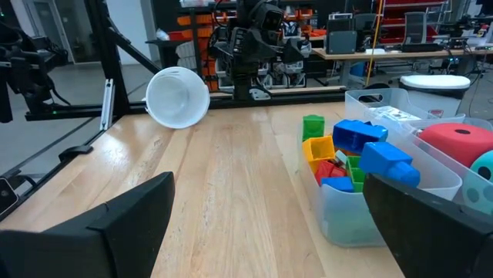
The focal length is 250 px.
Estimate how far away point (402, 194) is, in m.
0.083
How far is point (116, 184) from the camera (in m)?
0.373
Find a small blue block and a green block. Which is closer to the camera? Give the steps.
Small blue block: at (340, 182), depth ≈ 29.0 cm
Green block: at (313, 120), depth ≈ 39.7 cm
Compare the depths: 29.0 < 39.7
Answer: small blue block
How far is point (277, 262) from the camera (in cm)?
24.9
